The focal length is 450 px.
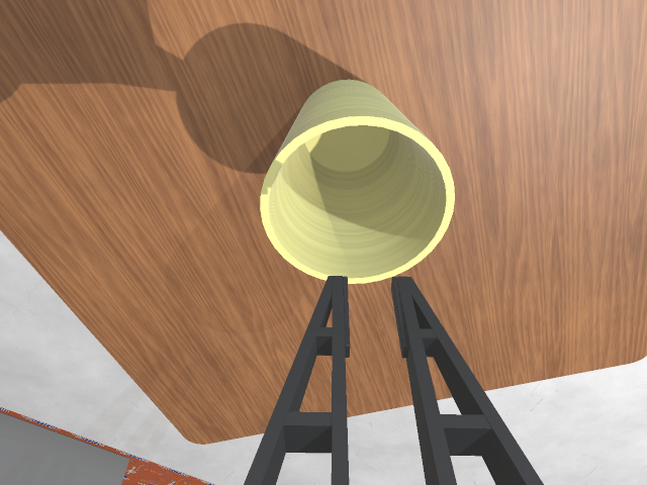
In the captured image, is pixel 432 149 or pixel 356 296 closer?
pixel 432 149

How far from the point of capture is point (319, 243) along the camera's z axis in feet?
0.622

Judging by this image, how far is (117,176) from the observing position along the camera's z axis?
0.781 feet

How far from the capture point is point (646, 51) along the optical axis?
0.670 feet

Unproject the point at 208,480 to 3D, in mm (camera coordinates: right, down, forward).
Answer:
(-109, 226, 425)

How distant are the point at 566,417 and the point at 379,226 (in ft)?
0.954

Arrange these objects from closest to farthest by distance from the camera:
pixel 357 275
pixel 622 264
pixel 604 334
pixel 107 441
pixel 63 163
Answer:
1. pixel 357 275
2. pixel 63 163
3. pixel 622 264
4. pixel 604 334
5. pixel 107 441

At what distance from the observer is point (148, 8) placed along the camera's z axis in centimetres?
19.2

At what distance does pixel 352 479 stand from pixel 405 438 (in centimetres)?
8.2

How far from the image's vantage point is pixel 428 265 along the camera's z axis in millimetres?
275

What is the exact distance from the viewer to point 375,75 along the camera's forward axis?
20.9cm

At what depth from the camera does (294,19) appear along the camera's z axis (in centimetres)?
19.5

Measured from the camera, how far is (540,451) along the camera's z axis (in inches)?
15.78

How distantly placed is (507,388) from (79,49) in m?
0.354

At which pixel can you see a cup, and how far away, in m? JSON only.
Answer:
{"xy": [356, 188], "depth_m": 0.222}

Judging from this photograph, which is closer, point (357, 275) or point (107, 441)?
point (357, 275)

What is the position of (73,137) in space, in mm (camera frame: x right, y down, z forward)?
(-126, -53, 226)

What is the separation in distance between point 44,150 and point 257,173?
108 millimetres
